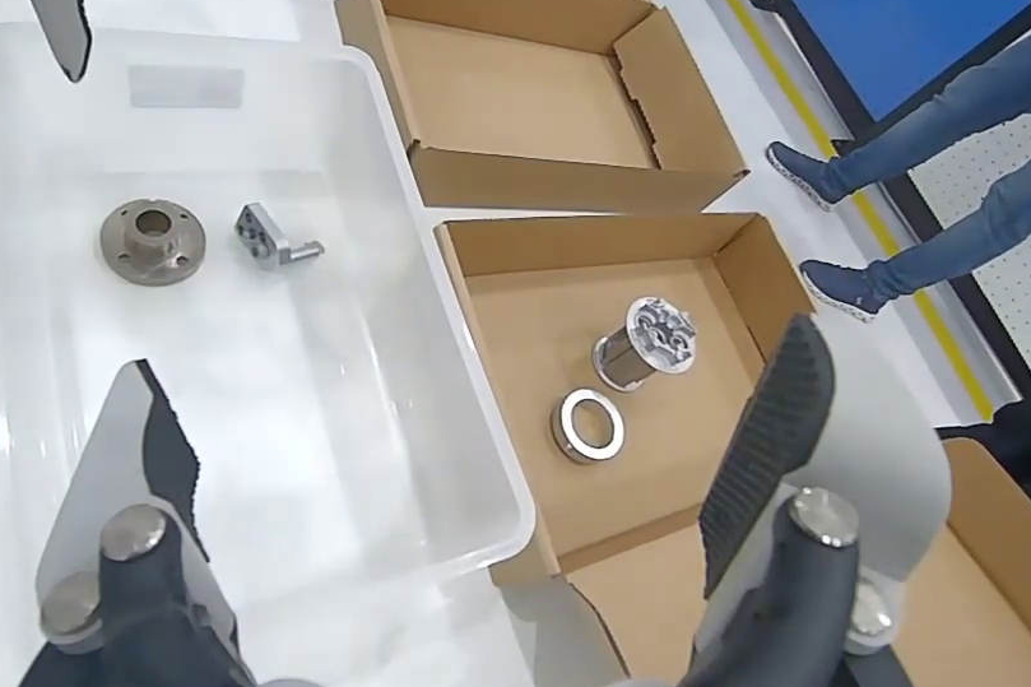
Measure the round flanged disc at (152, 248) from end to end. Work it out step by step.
Physical size ~ 4.9 cm
Edge pixels: (152, 199), (152, 284)
Apparent size = 284 - 199 = 85 px
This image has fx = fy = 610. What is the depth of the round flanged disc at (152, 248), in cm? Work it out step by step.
Depth = focal length * physical size / apparent size = 610 * 4.9 / 85 = 35.2 cm
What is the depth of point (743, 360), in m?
0.518
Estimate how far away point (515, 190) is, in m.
0.482
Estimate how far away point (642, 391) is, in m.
0.458
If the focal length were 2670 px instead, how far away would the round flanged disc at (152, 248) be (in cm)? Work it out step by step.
Depth = focal length * physical size / apparent size = 2670 * 4.9 / 85 = 153.9 cm
